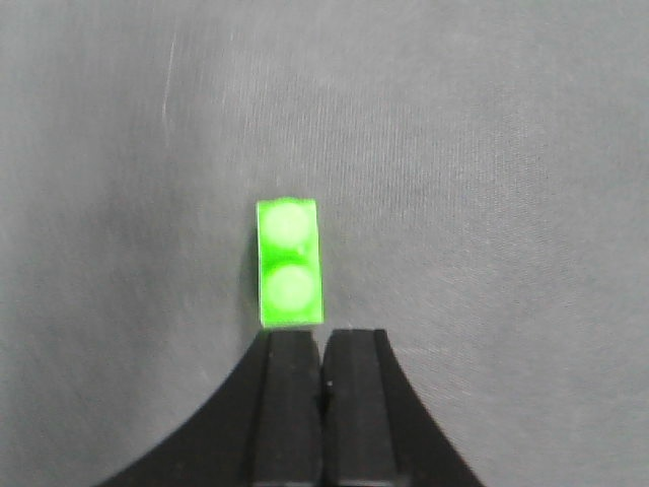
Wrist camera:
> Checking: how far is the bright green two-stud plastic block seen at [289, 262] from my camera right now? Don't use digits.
two hundred fifty-three millimetres
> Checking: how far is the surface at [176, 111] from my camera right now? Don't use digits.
three hundred millimetres
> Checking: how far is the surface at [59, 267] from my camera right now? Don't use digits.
two hundred seventy-three millimetres
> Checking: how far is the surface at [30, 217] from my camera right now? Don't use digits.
two hundred seventy-nine millimetres
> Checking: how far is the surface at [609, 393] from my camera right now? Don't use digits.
two hundred ninety-eight millimetres
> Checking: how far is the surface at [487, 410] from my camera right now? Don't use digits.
two hundred eighty-eight millimetres
